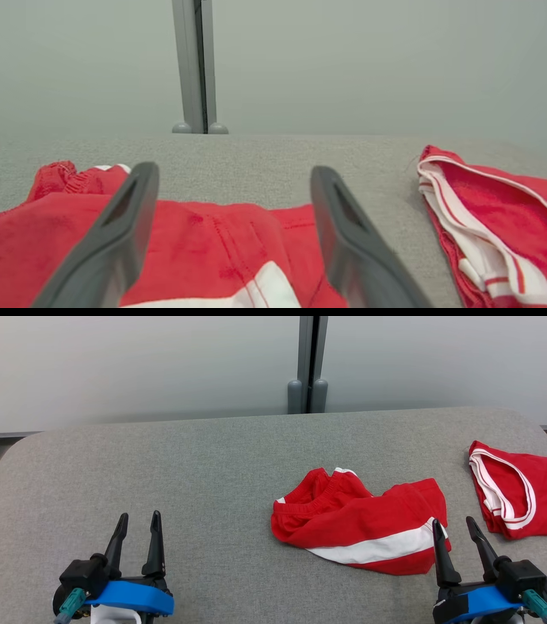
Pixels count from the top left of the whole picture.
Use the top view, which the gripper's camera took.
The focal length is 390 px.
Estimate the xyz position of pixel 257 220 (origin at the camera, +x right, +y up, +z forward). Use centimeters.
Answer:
(-0.9, -3.6, 21.1)

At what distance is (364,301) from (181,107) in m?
0.675

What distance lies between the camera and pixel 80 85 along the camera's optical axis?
0.688 metres

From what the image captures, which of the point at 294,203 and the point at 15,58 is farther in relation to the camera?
the point at 15,58

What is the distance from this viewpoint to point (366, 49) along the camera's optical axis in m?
0.655

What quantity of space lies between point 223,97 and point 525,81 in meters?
0.514

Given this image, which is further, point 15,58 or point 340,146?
point 15,58

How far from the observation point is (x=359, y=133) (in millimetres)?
736

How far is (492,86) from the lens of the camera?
0.684 metres

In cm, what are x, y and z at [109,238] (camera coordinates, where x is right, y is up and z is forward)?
(-3.4, -1.7, 7.7)

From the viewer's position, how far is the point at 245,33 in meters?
0.644

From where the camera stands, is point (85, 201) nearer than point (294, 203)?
Yes

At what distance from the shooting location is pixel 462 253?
260 mm

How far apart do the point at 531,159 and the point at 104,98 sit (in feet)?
2.158

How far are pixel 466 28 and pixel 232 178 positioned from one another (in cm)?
50.3

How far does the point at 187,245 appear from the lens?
19.1 centimetres

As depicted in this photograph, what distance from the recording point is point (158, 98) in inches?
27.60

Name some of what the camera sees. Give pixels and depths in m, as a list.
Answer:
- shorts (201, 286): 0.172 m
